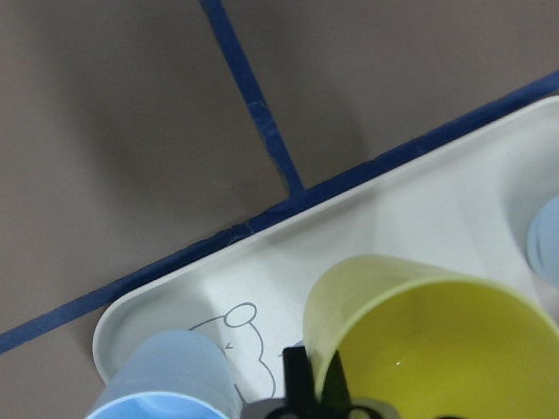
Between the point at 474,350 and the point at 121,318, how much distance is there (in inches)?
7.21

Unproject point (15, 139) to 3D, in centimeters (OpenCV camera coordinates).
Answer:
(-13.8, -3.6, 25.0)

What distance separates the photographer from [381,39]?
264mm

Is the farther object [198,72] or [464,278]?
[198,72]

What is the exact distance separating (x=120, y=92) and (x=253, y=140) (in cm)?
7.4

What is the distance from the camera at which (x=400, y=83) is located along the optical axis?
27.0 cm

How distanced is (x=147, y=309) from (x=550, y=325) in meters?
0.199

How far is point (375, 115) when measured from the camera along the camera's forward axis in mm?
271

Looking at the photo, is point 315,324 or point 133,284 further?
point 133,284

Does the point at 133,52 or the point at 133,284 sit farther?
the point at 133,284

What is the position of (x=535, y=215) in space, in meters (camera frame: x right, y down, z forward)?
(0.147, 0.004, 0.280)

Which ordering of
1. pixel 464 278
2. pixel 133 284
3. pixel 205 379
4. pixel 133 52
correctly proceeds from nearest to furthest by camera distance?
pixel 464 278
pixel 205 379
pixel 133 52
pixel 133 284

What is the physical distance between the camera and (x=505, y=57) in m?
0.275

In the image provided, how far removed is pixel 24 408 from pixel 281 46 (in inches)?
9.79

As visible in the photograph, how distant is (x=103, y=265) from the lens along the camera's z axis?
267 millimetres

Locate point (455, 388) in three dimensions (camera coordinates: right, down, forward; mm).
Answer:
(66, 67, 183)

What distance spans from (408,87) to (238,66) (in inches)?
3.73

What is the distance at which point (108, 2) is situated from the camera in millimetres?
243

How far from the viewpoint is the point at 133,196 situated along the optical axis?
26.2 centimetres

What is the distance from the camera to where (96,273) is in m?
0.267

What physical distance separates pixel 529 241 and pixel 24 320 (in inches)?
11.35

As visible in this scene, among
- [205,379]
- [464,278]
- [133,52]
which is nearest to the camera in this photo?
[464,278]

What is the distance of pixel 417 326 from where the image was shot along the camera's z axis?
0.681ft
